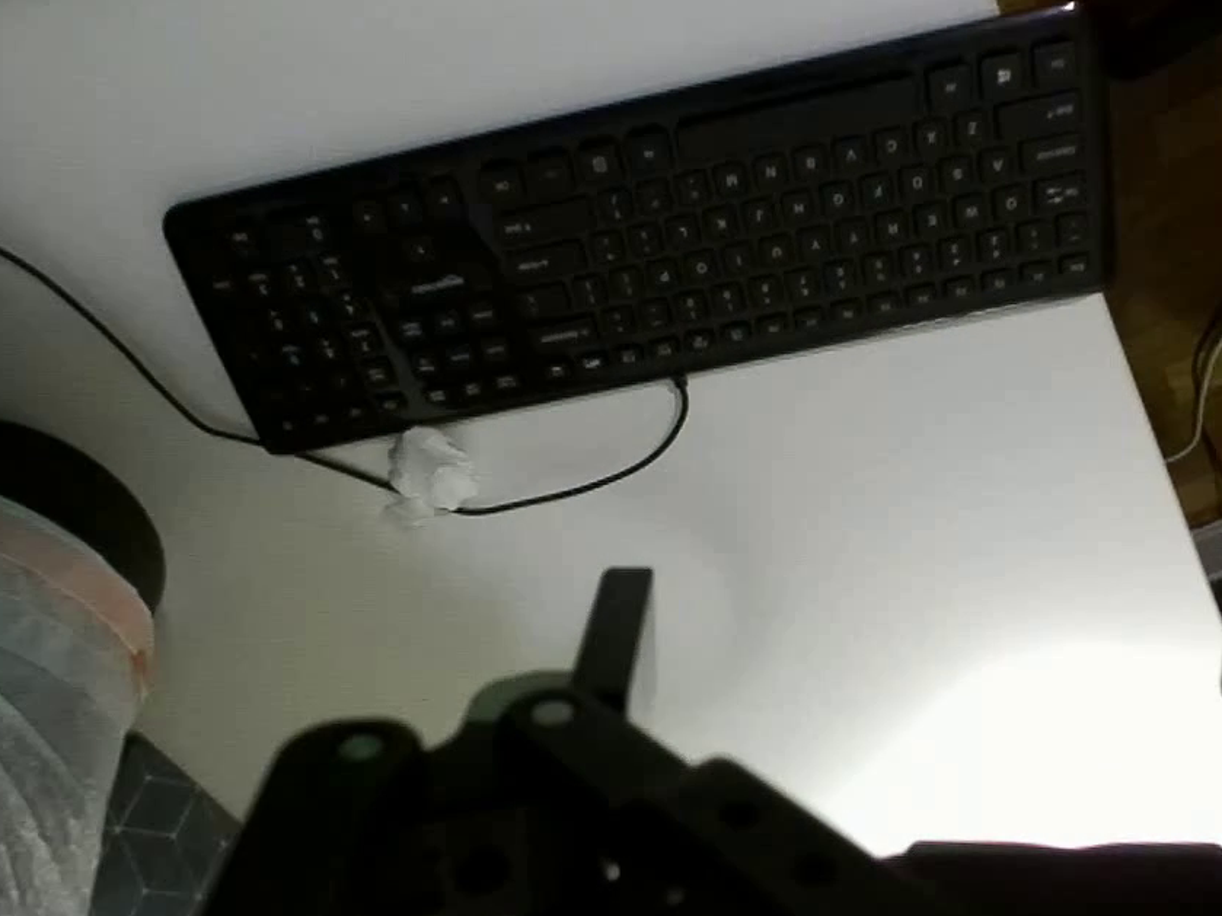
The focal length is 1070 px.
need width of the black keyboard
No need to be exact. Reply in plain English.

The black keyboard has a width of 13 cm.

